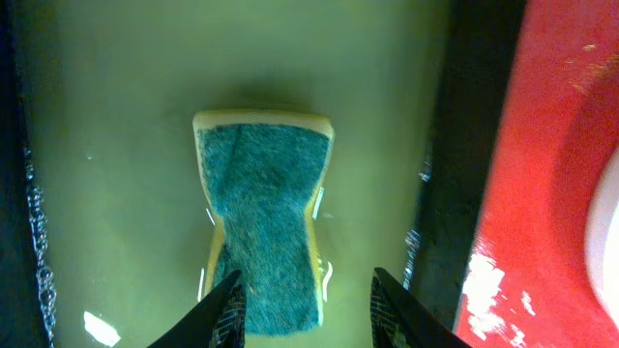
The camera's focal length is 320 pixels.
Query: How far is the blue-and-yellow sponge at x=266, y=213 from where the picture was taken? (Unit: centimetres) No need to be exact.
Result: 11cm
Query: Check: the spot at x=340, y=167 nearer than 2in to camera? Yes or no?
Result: no
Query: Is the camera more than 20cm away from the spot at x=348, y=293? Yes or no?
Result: no
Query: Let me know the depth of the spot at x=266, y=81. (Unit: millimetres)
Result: 132mm
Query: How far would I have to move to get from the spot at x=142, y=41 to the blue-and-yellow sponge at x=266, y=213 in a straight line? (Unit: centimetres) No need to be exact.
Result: 8cm
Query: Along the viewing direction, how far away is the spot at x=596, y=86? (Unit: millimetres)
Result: 147mm
